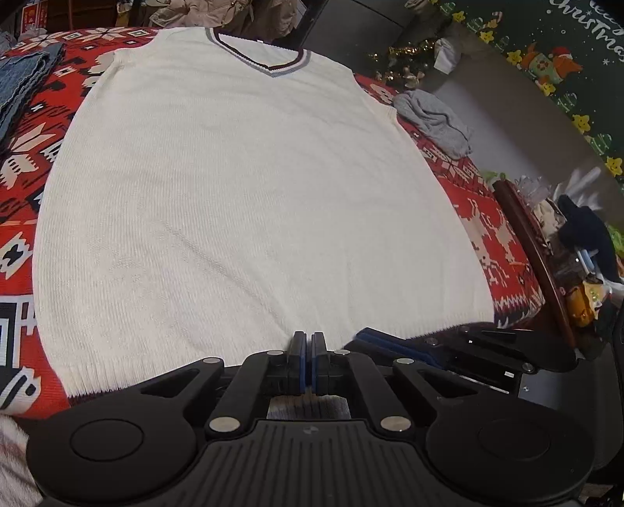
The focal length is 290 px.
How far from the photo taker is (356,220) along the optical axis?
0.246 m

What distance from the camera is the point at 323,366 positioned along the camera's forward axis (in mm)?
107

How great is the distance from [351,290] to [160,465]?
17.6 cm

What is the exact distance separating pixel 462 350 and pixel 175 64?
40.3 cm

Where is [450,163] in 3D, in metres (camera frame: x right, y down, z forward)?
(0.259, -0.204, 0.467)

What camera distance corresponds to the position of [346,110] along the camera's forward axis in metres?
0.358

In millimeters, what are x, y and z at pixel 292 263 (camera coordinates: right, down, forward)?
(-12, -6, 194)

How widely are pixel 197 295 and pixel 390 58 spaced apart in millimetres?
1650

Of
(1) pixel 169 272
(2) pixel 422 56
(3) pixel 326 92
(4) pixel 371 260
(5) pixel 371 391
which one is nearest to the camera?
(5) pixel 371 391

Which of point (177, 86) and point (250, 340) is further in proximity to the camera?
point (177, 86)

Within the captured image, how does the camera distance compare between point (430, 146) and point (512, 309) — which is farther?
point (430, 146)

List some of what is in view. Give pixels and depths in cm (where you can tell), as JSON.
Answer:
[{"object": "red patterned blanket", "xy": [23, 164]}, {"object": "white knit vest", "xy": [242, 194], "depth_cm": 20.3}]

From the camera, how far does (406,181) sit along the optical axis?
1.065ft

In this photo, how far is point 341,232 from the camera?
0.754 feet

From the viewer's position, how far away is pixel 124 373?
0.385ft

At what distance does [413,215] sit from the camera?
294 mm

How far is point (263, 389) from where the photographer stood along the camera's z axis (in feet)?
0.272

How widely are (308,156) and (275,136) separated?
3.7 centimetres
